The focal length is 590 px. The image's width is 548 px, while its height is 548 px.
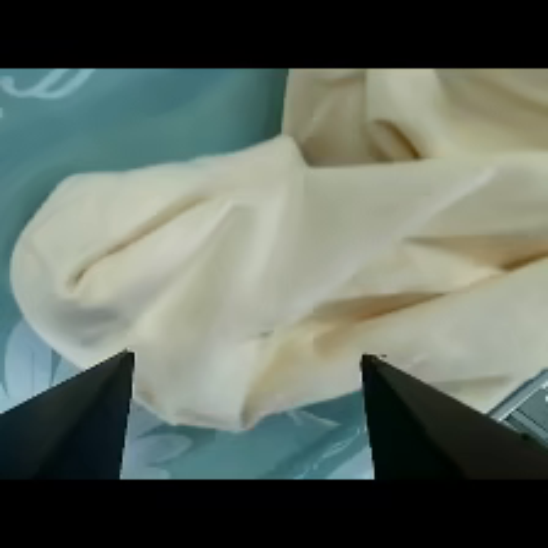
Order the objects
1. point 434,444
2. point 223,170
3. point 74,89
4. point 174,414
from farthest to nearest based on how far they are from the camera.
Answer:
1. point 174,414
2. point 223,170
3. point 74,89
4. point 434,444

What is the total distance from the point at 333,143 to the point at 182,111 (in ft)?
0.19

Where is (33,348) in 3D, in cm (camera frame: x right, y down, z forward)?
(-6.6, 1.9, 17.4)

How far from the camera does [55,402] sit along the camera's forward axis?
0.295ft

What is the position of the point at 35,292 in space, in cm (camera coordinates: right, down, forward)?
(-6.2, 0.3, 16.5)

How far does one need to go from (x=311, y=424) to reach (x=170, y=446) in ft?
0.27

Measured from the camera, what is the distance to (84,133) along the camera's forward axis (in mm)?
154

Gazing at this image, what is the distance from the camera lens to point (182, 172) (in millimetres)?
173

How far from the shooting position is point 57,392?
9.3 centimetres

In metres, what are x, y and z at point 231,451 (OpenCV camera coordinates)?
(-0.011, 0.074, 0.259)

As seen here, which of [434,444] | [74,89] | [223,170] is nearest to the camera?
[434,444]

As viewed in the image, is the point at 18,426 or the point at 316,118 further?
the point at 316,118

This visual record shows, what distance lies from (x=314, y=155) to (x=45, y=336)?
104mm

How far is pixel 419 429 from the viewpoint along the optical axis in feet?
0.28

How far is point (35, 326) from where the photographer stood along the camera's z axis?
17.0cm

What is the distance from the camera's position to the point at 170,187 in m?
0.17

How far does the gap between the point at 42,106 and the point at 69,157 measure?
0.048ft

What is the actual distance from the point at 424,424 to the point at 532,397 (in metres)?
0.37

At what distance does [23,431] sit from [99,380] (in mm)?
20

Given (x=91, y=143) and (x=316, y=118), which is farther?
(x=316, y=118)

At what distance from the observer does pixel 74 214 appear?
16.2 cm

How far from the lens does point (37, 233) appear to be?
6.26 inches

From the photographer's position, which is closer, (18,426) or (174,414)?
(18,426)
